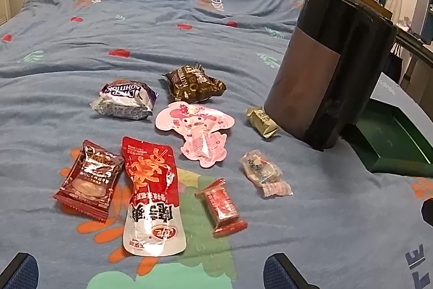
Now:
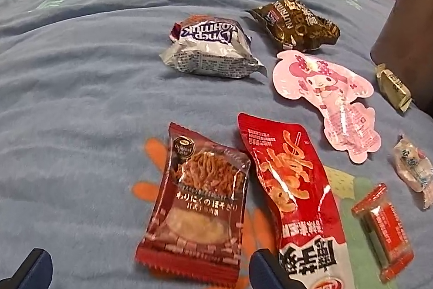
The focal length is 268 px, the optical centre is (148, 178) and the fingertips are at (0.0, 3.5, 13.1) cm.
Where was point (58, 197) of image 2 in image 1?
[20, 174]
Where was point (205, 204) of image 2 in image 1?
[94, 178]
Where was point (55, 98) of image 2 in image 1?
[27, 124]
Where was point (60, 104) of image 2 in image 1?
[30, 128]
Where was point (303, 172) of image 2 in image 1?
[158, 168]
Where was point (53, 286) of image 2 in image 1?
[8, 215]
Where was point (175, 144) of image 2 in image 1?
[84, 149]
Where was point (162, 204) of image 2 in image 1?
[71, 175]
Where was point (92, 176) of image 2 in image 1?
[40, 165]
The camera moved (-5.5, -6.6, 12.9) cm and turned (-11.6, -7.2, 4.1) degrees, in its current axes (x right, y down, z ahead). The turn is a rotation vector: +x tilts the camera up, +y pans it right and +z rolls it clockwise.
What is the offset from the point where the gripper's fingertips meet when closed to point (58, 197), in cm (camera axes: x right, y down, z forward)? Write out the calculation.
In image 1: (20, 174)
Lens distortion: large, but it mostly cancels out here
Corrected for the turn = (20, 174) rotated by (11.6, 7.2, -4.1) degrees = (55, 128)
Shift in y = 128 − 197 = -69 px
Pixels from centre = 128 − 178 = -50 px
Depth = (focal length × move down − pixels from centre × move ahead) ÷ shift = (268 × (-6.6) − (-50) × 12.9) ÷ (-69) = (-1768.8 − (-645)) ÷ (-69) = -1123.8 ÷ (-69) = 16.3 cm
Right of the camera ≈ -5.6 cm
Down from the camera ≈ 1.2 cm
From the fingertips = (right, down, depth) − fingertips = (-5.6, 1.2, 16.3) − (0.0, 3.5, 13.1) = (-5.6, -2.3, 3.2) cm
If I closed now, would that point be between the fingertips? no
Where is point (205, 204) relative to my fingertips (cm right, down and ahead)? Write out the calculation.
In image 1: (94, 178)
Lens distortion: small
Corrected for the turn = (94, 178) rotated by (11.6, 7.2, -4.1) degrees = (126, 126)
Shift in x = 126 − 205 = -79 px
Pixels from centre = 126 − 148 = -22 px
Depth = (focal length × move right − pixels from centre × move ahead) ÷ shift = (268 × (-5.5) − (-22) × 12.9) ÷ (-79) = (-1474 − (-283.8)) ÷ (-79) = -1190.2 ÷ (-79) = 15.1 cm
Right of the camera = (x − centre x) × depth ÷ focal length = (205 − 148) × 15.1 ÷ 268 = 3.2 cm
Down from the camera = (y − centre y) × depth ÷ focal length = (204 − 178) × 15.1 ÷ 268 = 1.5 cm
From the fingertips = (right, down, depth) − fingertips = (3.2, 1.5, 15.1) − (0.0, 3.5, 13.1) = (3.2, -2.0, 2.0) cm
If I closed now, would that point be between the fingertips? no
